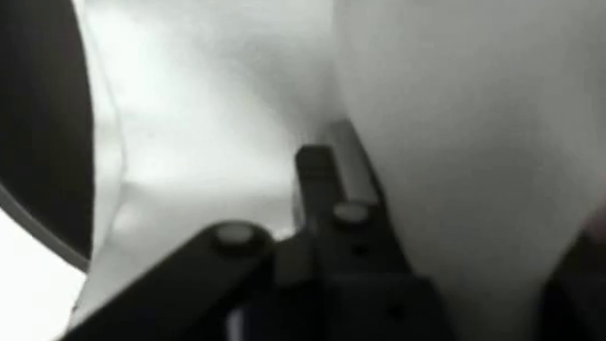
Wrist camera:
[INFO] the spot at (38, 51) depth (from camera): 27.6 centimeters
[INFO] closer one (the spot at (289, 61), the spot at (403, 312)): the spot at (403, 312)
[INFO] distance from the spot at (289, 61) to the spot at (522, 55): 4.6 centimeters
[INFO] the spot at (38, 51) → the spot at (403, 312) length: 21.4 centimeters
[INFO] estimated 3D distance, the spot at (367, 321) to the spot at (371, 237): 2.5 centimeters
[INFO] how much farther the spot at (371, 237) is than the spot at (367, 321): 2.4 centimeters
